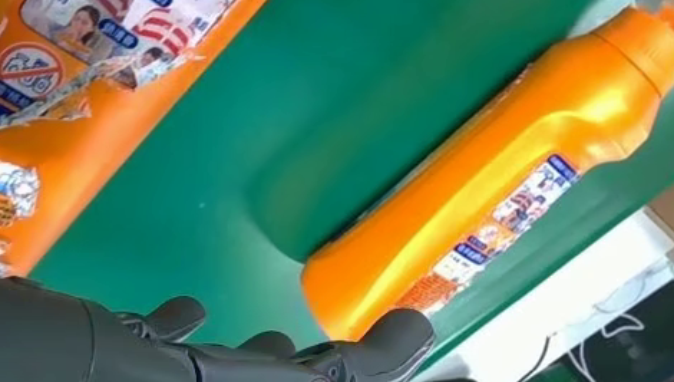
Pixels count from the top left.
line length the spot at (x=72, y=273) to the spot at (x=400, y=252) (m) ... 0.18
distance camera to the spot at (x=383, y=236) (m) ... 0.37
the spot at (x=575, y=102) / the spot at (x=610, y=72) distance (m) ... 0.02
